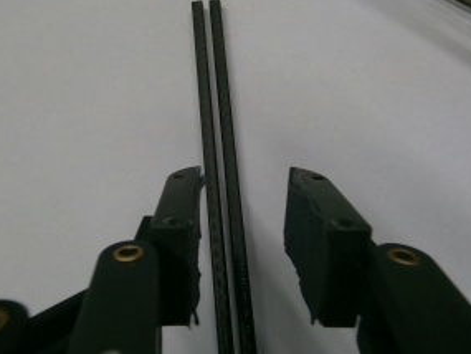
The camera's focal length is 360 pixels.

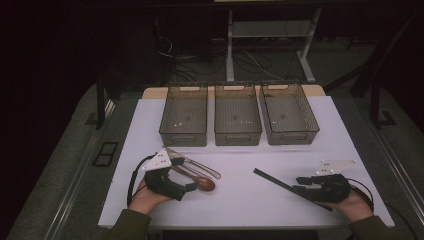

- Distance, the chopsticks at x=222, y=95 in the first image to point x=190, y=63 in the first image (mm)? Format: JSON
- {"answer_mm": 27}
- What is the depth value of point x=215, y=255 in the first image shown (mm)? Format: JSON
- {"answer_mm": 125}
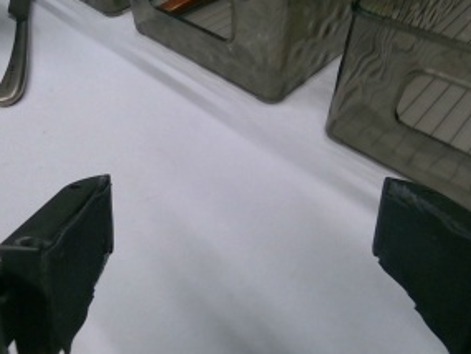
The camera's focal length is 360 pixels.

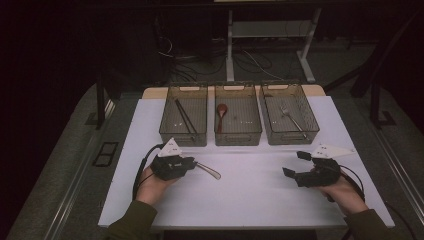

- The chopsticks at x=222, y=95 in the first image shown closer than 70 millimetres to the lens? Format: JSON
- {"answer": false}
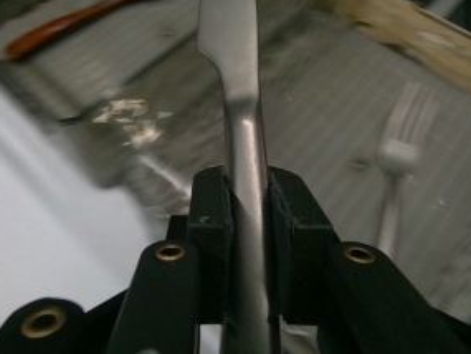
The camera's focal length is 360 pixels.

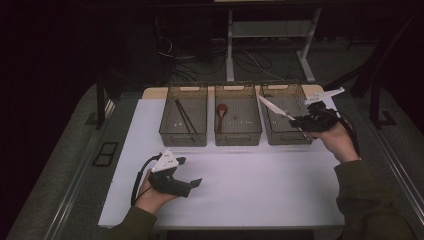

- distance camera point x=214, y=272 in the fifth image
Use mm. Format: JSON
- {"answer_mm": 77}
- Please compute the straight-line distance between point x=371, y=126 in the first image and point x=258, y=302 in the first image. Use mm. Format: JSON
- {"answer_mm": 82}
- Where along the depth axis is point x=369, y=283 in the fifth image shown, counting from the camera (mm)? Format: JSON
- {"answer_mm": 62}
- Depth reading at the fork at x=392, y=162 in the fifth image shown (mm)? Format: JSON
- {"answer_mm": 250}
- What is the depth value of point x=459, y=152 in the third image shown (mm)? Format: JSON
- {"answer_mm": 166}
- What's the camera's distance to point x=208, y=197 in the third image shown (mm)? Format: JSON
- {"answer_mm": 185}
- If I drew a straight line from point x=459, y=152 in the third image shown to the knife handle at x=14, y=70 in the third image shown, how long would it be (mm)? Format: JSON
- {"answer_mm": 284}
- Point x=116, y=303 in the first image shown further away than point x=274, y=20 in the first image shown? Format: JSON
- {"answer": false}
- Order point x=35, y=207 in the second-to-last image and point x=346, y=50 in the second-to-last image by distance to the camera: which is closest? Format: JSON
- {"answer": "point x=35, y=207 in the second-to-last image"}
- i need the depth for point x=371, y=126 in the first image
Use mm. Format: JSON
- {"answer_mm": 148}
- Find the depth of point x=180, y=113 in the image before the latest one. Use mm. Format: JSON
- {"answer_mm": 253}
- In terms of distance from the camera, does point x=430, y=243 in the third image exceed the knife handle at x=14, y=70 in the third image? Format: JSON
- {"answer": false}
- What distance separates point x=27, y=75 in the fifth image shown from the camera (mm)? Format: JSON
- {"answer_mm": 261}
